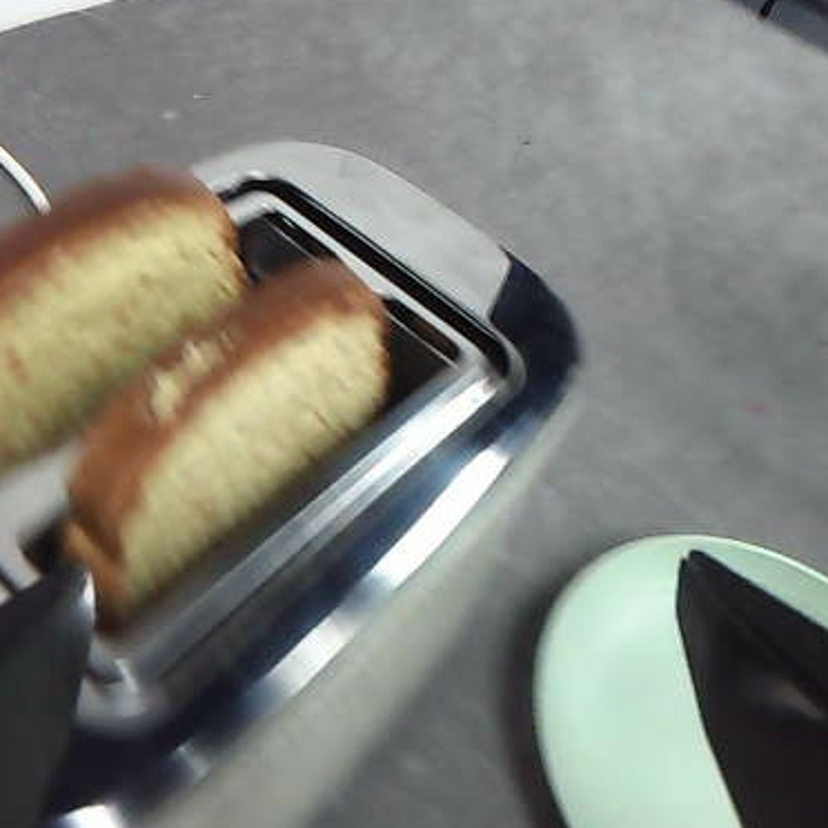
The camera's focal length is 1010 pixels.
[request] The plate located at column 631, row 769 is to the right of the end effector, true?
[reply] Yes
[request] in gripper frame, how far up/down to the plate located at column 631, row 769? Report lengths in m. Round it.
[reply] Shift 0.25 metres down.
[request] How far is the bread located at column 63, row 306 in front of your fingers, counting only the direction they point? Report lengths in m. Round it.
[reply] Looks like 0.15 metres.
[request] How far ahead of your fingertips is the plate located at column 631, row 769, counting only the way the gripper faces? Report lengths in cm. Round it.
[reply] 23 centimetres forward.
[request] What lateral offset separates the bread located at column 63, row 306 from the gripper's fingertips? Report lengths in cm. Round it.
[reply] About 9 centimetres left.
